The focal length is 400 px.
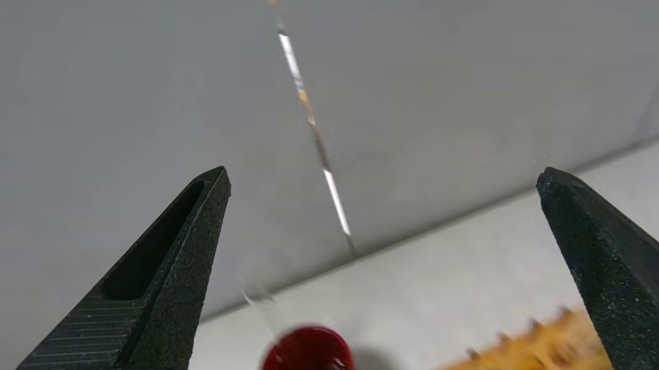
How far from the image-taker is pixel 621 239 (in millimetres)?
84

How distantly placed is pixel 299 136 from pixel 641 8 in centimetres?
33.5

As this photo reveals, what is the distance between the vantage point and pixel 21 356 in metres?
0.440

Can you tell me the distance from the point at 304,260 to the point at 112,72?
11.23 inches

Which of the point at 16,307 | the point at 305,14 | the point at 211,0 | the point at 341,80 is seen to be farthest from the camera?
the point at 16,307

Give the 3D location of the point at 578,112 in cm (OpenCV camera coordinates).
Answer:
(27.8, -8.0, 42.7)

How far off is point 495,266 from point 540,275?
0.049m

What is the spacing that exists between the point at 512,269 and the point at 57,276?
1.523 feet

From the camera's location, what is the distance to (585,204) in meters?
0.096

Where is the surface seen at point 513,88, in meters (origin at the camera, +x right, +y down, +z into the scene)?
(0.178, -0.093, 0.375)

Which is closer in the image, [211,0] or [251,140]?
[211,0]

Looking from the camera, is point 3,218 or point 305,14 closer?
point 305,14

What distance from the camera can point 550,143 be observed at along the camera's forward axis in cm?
45.2

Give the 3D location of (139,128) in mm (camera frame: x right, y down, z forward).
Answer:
(-141, -42, 303)

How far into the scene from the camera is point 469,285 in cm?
43.8

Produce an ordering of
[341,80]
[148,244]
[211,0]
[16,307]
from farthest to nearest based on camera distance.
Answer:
[16,307]
[341,80]
[211,0]
[148,244]

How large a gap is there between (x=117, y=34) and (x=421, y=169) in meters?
0.295

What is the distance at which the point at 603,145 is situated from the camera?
484 mm

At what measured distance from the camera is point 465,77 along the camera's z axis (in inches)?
13.83

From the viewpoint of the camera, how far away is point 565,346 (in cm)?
29.6

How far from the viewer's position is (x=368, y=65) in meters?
0.316

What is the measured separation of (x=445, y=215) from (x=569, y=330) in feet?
0.694

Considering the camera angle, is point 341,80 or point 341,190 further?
point 341,190
